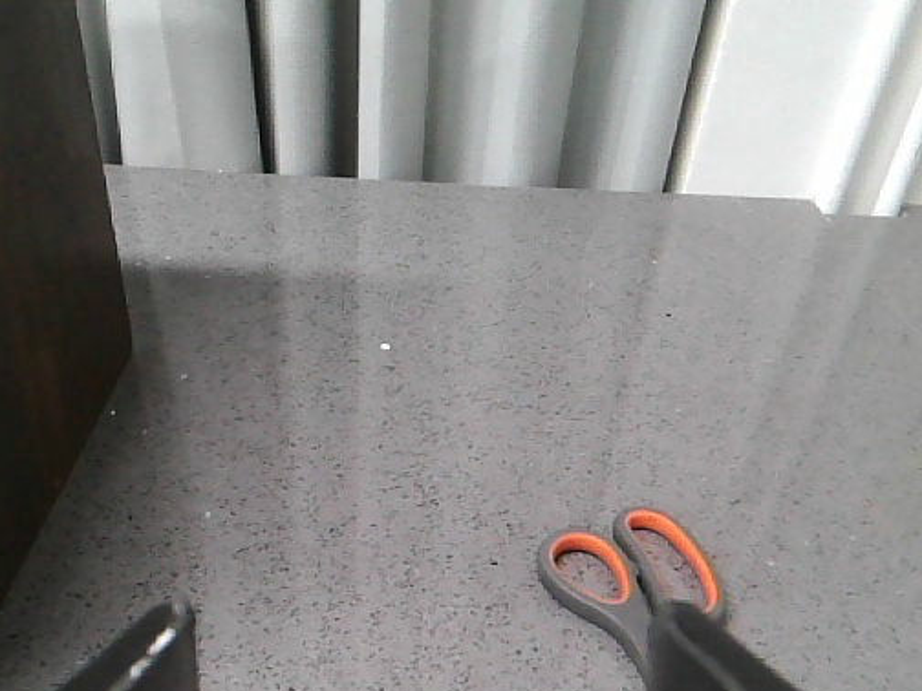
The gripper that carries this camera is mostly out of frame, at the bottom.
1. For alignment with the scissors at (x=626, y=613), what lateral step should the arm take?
It comes to 0.084 m right.
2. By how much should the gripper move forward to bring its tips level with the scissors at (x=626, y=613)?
Still 0.223 m.
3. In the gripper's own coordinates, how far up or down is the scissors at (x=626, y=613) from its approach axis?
You'd move 0.136 m down.
